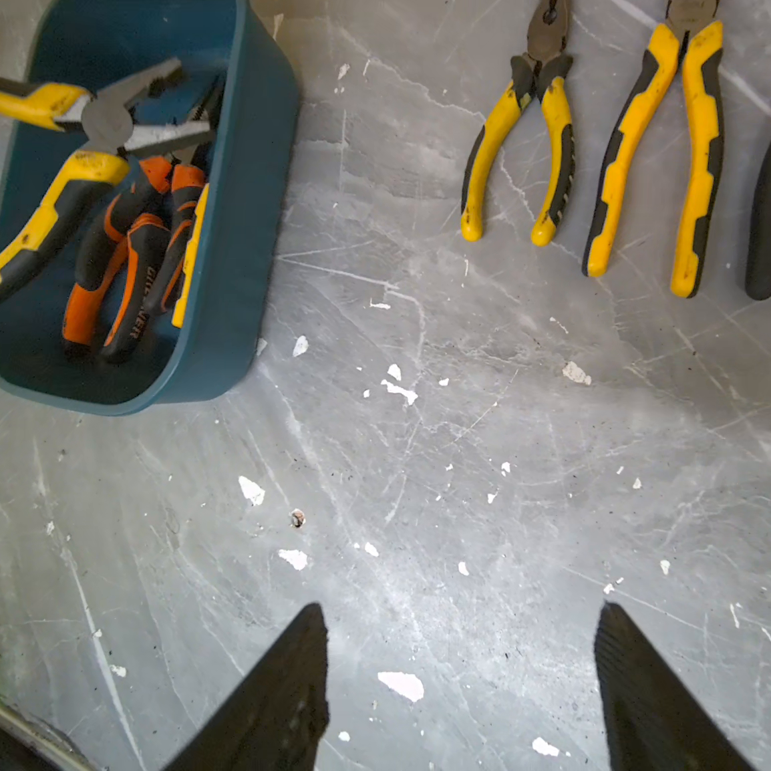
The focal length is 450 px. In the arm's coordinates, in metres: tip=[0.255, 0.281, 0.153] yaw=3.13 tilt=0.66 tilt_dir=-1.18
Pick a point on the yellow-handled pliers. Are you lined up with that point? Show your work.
Yellow-handled pliers: at (538, 71)
Spot straight below the gripper: (536, 519)
Offset right in the picture ≈ 0.006 m
Offset up in the picture ≈ 0.223 m
Picture right, in the arm's axes = (cos(yaw), sin(yaw)) = (cos(3.13), sin(3.13)) = (-1.000, 0.012)
Picture up, in the arm's axes = (-sin(yaw), cos(yaw)) = (-0.012, -1.000)
Move = offset right * picture right + offset up * picture up = 0.006 * (-1.000, 0.012) + 0.223 * (-0.012, -1.000) = (-0.009, -0.223) m
Target = tip + move = (0.255, 0.281) + (-0.009, -0.223) = (0.246, 0.058) m
Length of the move = sqrt((-0.009)^2 + (-0.223)^2) = 0.223 m
Lined up (within 0.02 m)? 0.223 >= 0.02, so no
